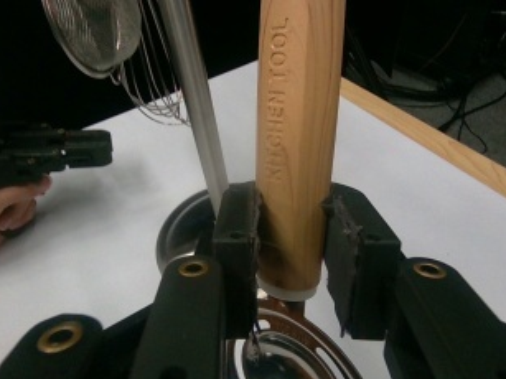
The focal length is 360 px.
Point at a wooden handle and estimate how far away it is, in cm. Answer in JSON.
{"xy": [302, 23], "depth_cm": 8.4}
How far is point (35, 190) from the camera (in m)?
0.329
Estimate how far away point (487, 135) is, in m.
1.364
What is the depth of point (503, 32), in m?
1.465
